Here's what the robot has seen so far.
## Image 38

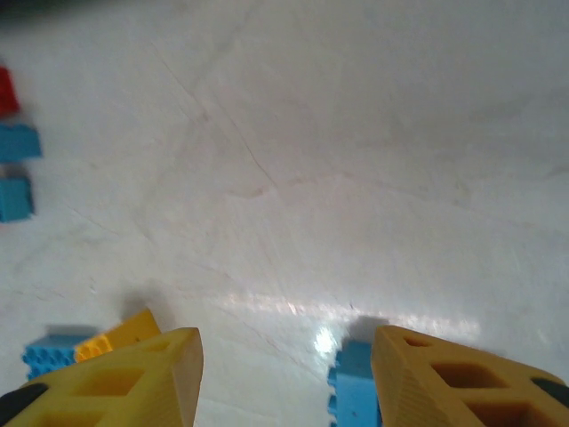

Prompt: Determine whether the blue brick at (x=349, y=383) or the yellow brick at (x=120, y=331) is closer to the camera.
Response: blue brick

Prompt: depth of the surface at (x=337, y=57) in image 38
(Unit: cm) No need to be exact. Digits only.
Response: 17

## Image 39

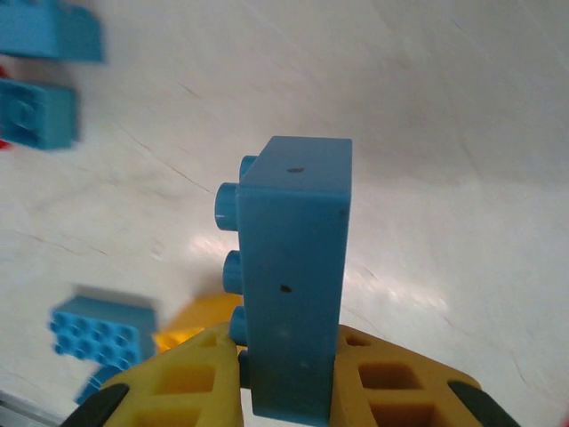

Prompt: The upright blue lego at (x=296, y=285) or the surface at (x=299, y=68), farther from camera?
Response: surface at (x=299, y=68)

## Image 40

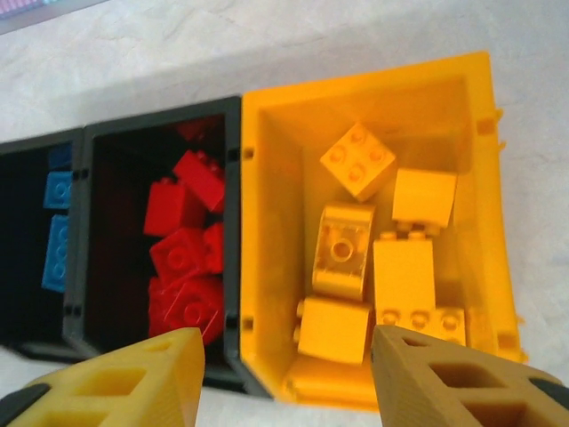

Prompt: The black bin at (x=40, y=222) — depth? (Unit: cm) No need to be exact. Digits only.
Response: 32

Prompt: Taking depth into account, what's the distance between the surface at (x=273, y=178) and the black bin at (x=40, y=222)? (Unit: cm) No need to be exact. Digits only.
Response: 25

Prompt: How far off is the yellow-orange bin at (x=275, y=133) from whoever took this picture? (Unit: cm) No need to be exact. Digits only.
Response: 21

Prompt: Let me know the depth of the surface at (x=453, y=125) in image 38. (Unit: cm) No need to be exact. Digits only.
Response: 16

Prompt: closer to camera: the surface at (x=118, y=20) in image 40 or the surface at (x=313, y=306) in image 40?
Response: surface at (x=313, y=306) in image 40

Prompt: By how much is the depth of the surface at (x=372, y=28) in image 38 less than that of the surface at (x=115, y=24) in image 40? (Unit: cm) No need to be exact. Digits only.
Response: 19

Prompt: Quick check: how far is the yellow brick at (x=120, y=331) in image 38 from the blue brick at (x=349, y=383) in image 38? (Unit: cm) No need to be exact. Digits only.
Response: 15

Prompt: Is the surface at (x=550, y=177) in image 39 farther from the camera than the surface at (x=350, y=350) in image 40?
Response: No.

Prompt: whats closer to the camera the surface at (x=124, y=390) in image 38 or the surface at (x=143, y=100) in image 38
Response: surface at (x=124, y=390) in image 38

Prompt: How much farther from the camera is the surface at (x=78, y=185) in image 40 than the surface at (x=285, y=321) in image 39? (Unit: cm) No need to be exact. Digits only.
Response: 16

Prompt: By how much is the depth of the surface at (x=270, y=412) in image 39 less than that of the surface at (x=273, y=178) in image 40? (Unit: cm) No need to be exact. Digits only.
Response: 12

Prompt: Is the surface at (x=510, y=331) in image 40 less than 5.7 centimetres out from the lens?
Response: No.

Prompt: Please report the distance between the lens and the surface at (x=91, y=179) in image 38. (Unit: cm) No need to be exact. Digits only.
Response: 24

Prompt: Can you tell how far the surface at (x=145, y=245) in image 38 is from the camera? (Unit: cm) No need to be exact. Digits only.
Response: 24

